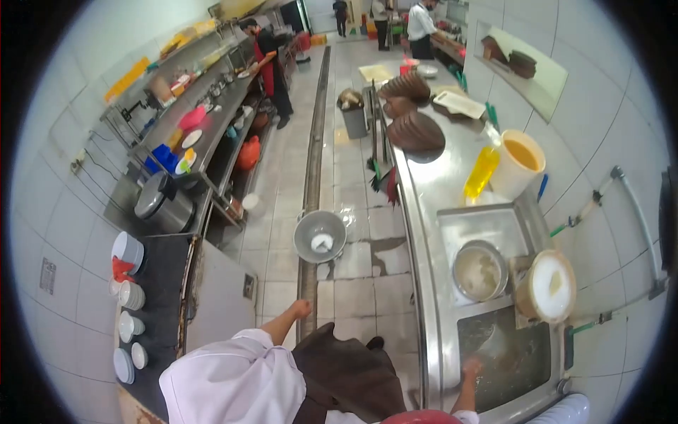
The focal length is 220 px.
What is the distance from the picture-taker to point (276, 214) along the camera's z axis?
208.3cm

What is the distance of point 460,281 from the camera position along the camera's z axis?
2.410 ft

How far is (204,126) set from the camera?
5.100 feet

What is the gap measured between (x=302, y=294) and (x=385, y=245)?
0.769 m

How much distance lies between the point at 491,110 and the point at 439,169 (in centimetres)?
64.6

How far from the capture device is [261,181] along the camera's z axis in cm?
228.3

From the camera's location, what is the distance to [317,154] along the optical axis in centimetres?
239.8

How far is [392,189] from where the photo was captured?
1.486m

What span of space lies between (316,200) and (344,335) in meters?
1.256

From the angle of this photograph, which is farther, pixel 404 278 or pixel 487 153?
pixel 404 278

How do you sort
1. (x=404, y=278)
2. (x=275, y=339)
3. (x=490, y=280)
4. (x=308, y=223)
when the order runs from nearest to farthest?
(x=275, y=339), (x=490, y=280), (x=404, y=278), (x=308, y=223)

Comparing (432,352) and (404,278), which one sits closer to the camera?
(432,352)

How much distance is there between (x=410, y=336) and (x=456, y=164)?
1.081 meters

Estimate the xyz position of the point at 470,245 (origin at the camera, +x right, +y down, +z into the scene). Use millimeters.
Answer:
(536, 106, 804)

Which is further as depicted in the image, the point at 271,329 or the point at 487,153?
the point at 487,153

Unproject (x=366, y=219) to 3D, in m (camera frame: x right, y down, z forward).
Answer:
(0.195, -0.010, 1.858)

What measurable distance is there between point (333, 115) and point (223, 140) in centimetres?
152.2

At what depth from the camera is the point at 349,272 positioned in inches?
65.00

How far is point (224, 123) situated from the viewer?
1.594 meters

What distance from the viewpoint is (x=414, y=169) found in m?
0.954

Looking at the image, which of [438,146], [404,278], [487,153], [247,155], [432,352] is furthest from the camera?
[247,155]

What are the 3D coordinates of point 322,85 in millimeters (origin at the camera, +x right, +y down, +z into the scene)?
(-382, -2441, 3370)

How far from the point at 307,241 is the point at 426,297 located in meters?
1.282
